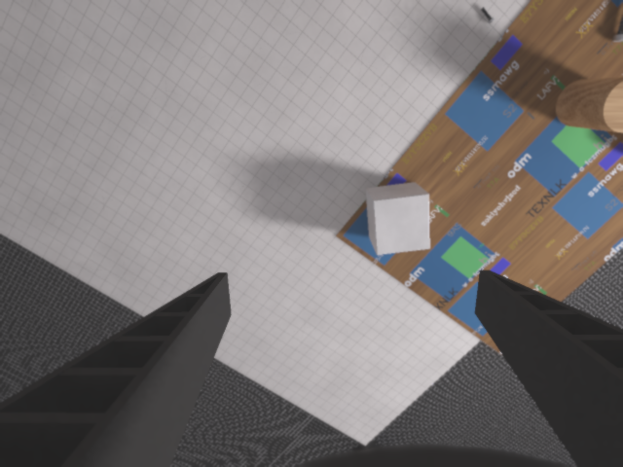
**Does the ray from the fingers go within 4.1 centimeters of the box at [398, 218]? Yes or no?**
No.

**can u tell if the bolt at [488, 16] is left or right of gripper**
Looks like right.

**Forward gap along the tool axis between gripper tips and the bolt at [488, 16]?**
I'd say 330 millimeters.

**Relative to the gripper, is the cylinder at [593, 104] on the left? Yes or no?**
No.

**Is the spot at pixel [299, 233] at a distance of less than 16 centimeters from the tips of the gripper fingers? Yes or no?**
No.

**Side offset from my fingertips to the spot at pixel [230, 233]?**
132 millimeters left, more or less.

